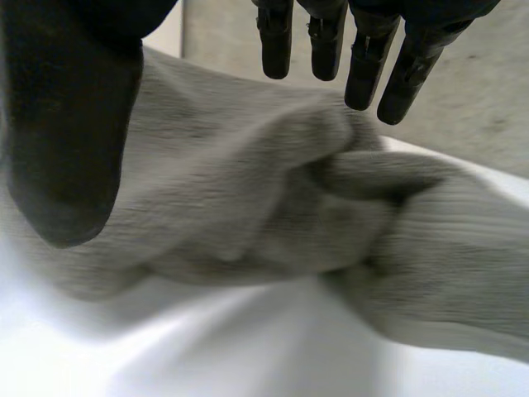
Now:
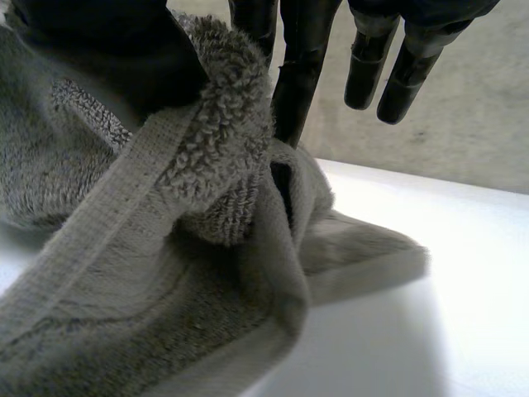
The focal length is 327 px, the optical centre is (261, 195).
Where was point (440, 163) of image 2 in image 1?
[514, 156]
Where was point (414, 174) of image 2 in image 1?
[481, 164]
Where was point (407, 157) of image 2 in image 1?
[477, 145]
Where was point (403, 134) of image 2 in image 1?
[478, 120]
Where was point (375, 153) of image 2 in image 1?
[442, 136]
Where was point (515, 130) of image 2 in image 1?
out of view
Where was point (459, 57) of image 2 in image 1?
out of view
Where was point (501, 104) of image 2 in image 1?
out of view
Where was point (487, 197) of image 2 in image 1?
out of view
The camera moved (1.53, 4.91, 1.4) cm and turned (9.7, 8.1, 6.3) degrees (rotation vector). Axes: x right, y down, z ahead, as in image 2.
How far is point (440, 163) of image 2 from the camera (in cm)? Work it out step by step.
Same point in image 1: (514, 156)
Lens distortion: small
Without the rotation = (514, 156) rotated by (-9.7, -8.1, -6.3) degrees = (442, 190)
Disparity in y = 190 - 163 = 27 px
Pixels from centre = 190 - 195 = -5 px
Depth = (focal length × move down - pixels from centre × move ahead) / disparity = (327 × 4.91 - (-5) × 1.4) / 27 = (1605.57 - (-7)) / 27 = 1612.57 / 27 = 59.7 cm
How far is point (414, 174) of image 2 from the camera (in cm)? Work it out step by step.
Same point in image 1: (481, 164)
Lens distortion: small
Without the rotation = (481, 164) rotated by (-9.7, -8.1, -6.3) degrees = (417, 200)
Disparity in y = 200 - 174 = 26 px
Pixels from centre = 200 - 195 = 5 px
Depth = (focal length × move down - pixels from centre × move ahead) / disparity = (327 × 4.91 - 5 × 1.4) / 26 = (1605.57 - 7) / 26 = 1598.57 / 26 = 61.5 cm
